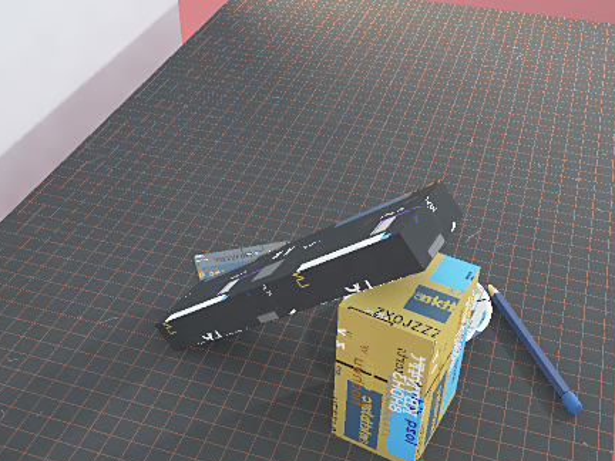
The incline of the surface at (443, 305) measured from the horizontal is 0 degrees.
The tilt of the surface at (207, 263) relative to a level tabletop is 0 degrees.
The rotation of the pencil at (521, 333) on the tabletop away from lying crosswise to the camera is 74 degrees.
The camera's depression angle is 37 degrees.
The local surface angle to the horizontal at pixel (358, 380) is 90 degrees.
